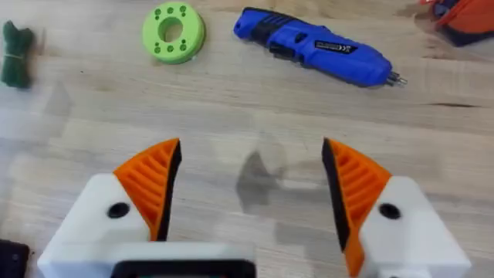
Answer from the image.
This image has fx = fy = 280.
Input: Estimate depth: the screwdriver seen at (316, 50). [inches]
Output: About 13.6 in
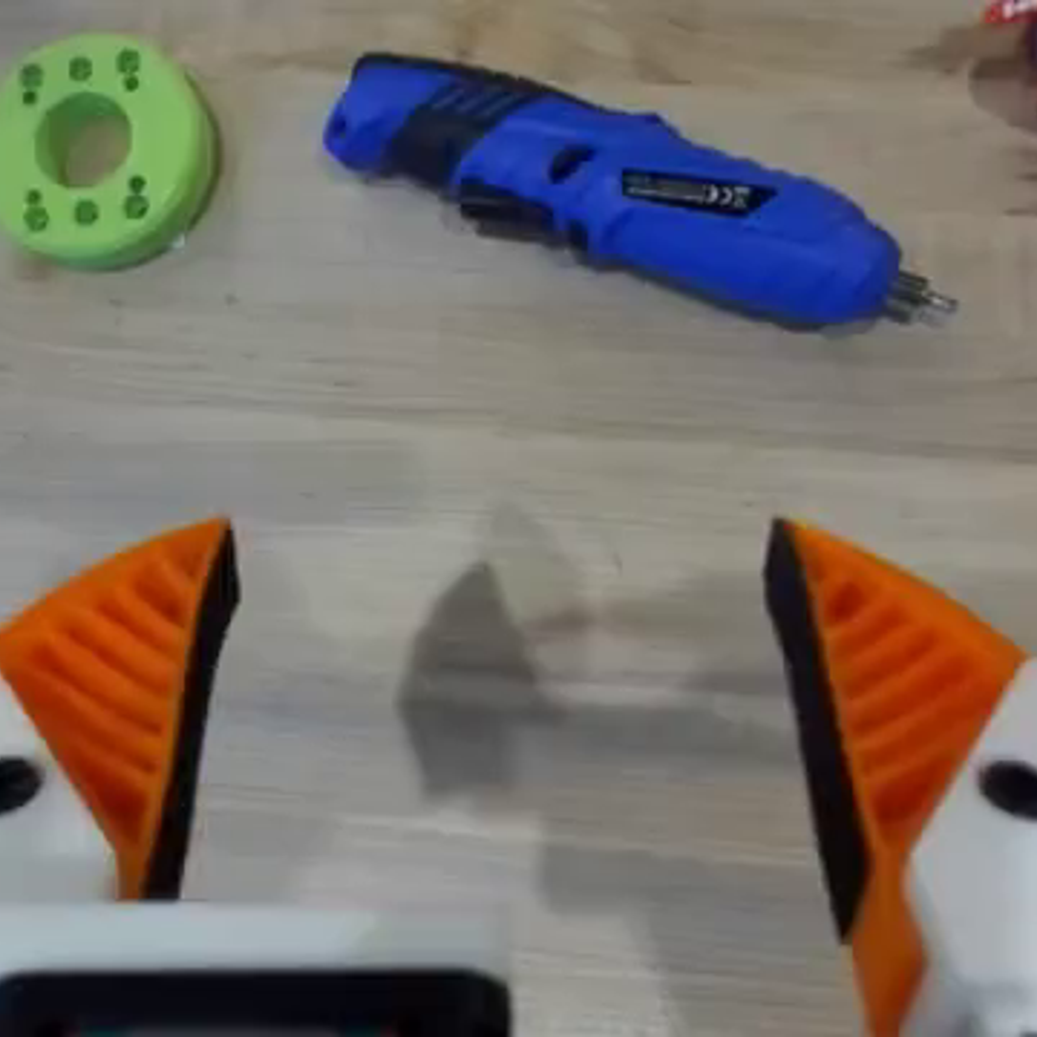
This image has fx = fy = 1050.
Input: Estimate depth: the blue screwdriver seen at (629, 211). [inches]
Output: About 14.0 in
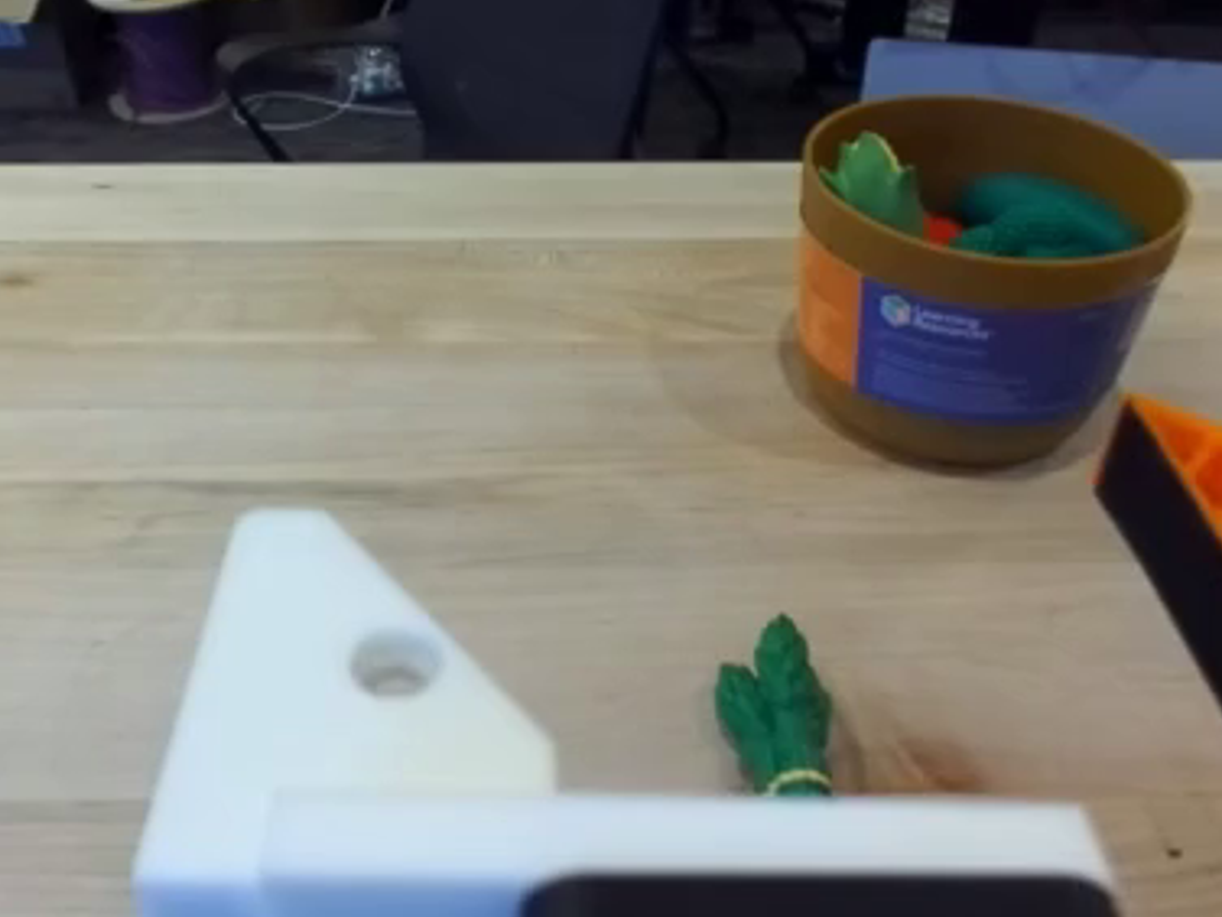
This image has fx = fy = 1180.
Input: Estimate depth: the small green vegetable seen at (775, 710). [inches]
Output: About 13.1 in
